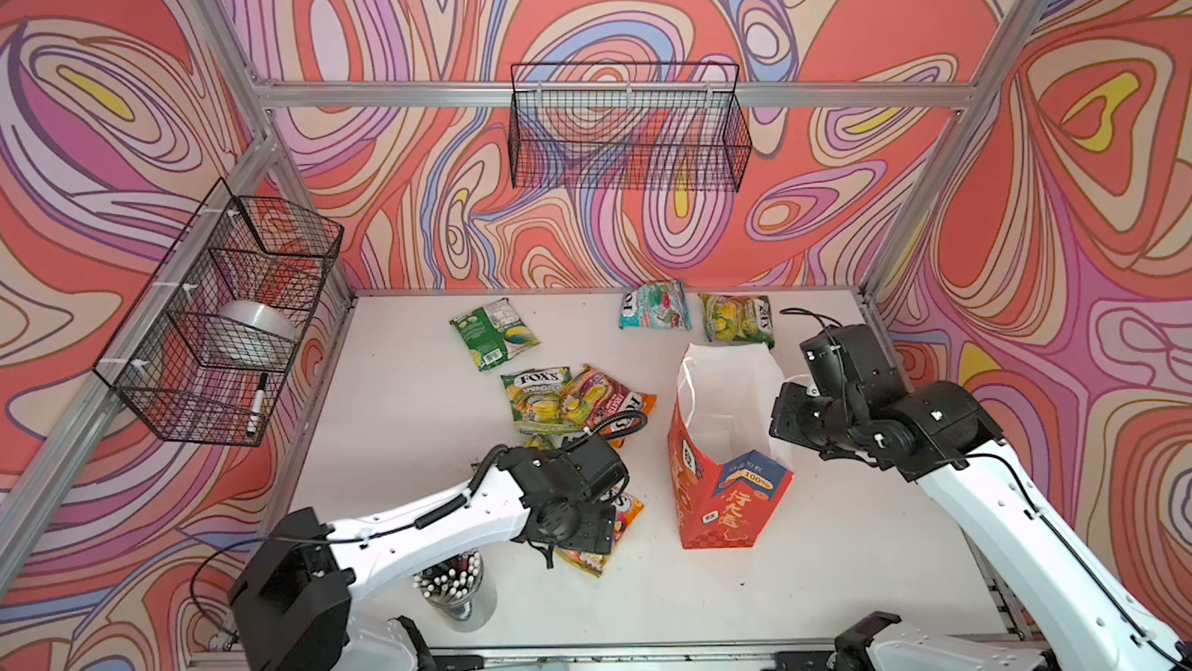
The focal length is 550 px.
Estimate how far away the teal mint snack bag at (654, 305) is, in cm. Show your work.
Edge pixels: (620, 305), (689, 305)
Physical span ~ 15.3 cm
Span in pixels = 689 - 620 = 69 px
Depth = focal length * physical span / span in pixels = 550 * 15.3 / 69 = 122.0 cm
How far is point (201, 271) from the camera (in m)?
0.75
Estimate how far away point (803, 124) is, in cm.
100.5
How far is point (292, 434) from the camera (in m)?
1.05
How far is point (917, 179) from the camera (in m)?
1.07
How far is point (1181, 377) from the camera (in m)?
0.62
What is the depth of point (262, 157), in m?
0.92
